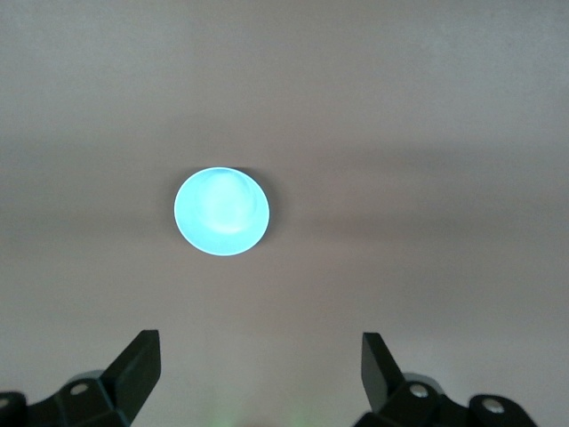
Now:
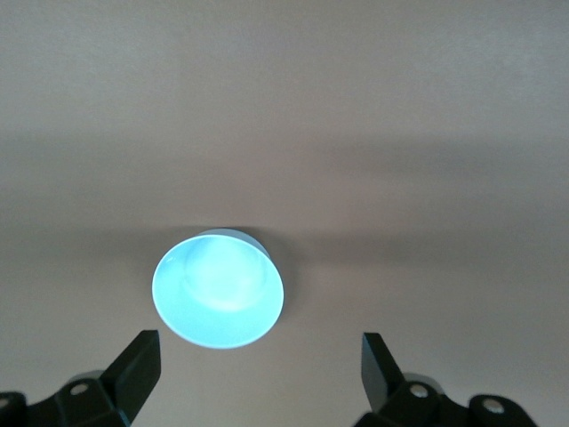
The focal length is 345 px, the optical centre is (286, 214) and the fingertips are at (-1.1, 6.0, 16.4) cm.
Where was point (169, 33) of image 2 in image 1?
[186, 24]
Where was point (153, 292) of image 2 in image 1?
[175, 212]
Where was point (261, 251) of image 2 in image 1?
[254, 183]
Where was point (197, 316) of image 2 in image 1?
[205, 235]
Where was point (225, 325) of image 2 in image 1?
[224, 242]
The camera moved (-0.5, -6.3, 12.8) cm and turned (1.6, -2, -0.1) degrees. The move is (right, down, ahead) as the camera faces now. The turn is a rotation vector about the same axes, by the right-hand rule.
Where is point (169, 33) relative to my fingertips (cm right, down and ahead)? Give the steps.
Match in image 1: (186, 24)
Lens distortion: small
Corrected for the turn = (186, 24) rotated by (-1.6, 2, 0.1) degrees = (201, 38)
Parallax in x = 201 − 169 = 32 px
Pixels from centre = 201 − 286 = -85 px
Depth = (focal length × move right − pixels from centre × move ahead) ÷ parallax = (345 × (-0.5) − (-85) × 12.8) ÷ 32 = (-172.5 − (-1088)) ÷ 32 = 915.5 ÷ 32 = 28.6 cm
Right of the camera ≈ -9.9 cm
Down from the camera ≈ -15.2 cm
From the fingertips = (right, down, depth) − fingertips = (-9.9, -15.2, 28.6) − (-1.1, 6.0, 16.4) = (-8.8, -21.2, 12.2) cm
Would closing now pinch that exact spot? no
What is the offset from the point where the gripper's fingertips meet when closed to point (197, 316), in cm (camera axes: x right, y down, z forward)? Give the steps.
Match in image 1: (205, 235)
Lens distortion: small
Corrected for the turn = (205, 235) rotated by (-1.6, 2, 0.1) degrees = (217, 244)
Parallax in y = 244 − 316 = -72 px
Pixels from centre = 244 − 214 = 30 px
Depth = (focal length × move down − pixels from centre × move ahead) ÷ parallax = (345 × (-6.3) − 30 × 12.8) ÷ (-72) = (-2173.5 − 384) ÷ (-72) = -2557.5 ÷ (-72) = 35.5 cm
Right of the camera = (x − centre x) × depth ÷ focal length = (197 − 286) × 35.5 ÷ 345 = -9.2 cm
Down from the camera = (y − centre y) × depth ÷ focal length = (316 − 214) × 35.5 ÷ 345 = 10.5 cm
From the fingertips = (right, down, depth) − fingertips = (-9.2, 10.5, 35.5) − (-1.1, 6.0, 16.4) = (-8.1, 4.5, 19.1) cm
Would closing now pinch that exact spot? no
